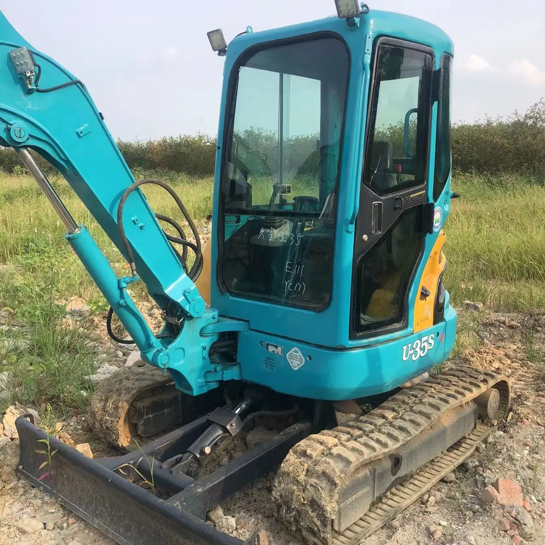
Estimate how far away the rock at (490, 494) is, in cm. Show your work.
Edges: (480, 494), (499, 494)
Real size ≈ 10.2 cm
Size in pixels = 499 − 480 = 19 px
Focal length ≈ 550 px
Depth = focal length × real size / size in pixels = 550 × 10.2 / 19 = 295.3 cm
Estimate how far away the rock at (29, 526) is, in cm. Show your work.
Edges: (15, 524), (44, 525)
Real size ≈ 14.0 cm
Size in pixels = √((44 − 15)² + (525 − 524)²) = 29 px
Depth = focal length × real size / size in pixels = 550 × 14.0 / 29 = 265.5 cm
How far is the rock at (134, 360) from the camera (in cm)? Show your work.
Edges: (125, 363), (145, 362)
Real size ≈ 17.0 cm
Size in pixels = √((145 − 125)² + (363 − 362)²) = 20 px
Depth = focal length × real size / size in pixels = 550 × 17.0 / 20 = 467.5 cm
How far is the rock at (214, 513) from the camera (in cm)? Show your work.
Edges: (207, 520), (221, 506)
Real size ≈ 9.7 cm
Size in pixels = √((221 − 207)² + (520 − 506)²) = 20 px
Depth = focal length × real size / size in pixels = 550 × 9.7 / 20 = 266.8 cm
